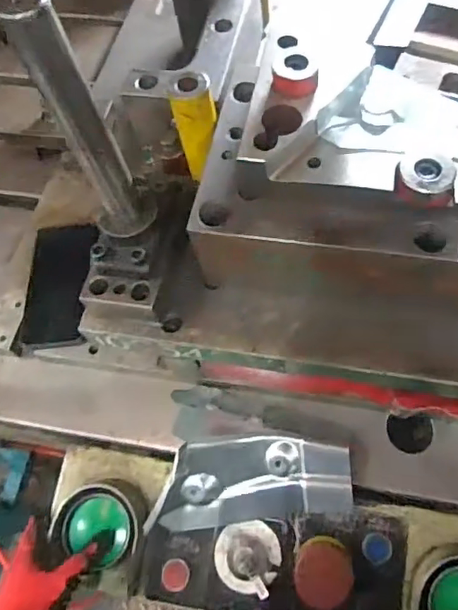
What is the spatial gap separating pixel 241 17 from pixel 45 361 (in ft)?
1.513

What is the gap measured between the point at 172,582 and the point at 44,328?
1.031 ft

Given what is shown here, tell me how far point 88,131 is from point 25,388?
1.250 feet

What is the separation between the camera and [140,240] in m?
0.485

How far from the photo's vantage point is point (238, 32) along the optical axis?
1.804 ft

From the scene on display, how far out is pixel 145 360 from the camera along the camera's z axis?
618 mm

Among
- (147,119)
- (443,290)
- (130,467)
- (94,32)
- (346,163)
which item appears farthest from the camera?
(94,32)

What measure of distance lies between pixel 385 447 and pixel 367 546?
0.096m

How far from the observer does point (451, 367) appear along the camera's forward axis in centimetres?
47.5

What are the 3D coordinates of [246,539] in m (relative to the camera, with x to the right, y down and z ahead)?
(0.020, 0.236, 0.564)

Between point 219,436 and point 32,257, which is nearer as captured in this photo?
point 219,436

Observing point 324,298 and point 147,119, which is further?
point 147,119

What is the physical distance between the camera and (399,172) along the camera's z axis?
1.297ft

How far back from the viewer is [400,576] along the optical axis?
548 millimetres

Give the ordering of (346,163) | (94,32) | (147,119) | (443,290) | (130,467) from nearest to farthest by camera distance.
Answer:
(346,163) < (443,290) < (147,119) < (130,467) < (94,32)

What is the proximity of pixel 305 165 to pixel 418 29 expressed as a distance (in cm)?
48.7

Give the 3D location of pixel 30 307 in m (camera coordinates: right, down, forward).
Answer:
(-0.241, 0.000, 0.668)

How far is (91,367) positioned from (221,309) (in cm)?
19.7

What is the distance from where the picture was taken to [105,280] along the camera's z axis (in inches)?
19.60

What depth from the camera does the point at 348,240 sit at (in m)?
0.430

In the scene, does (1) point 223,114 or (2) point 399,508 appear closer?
(1) point 223,114

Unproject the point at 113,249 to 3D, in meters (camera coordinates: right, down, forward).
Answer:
(-0.104, -0.052, 0.484)

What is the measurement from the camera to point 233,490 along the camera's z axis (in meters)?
0.572
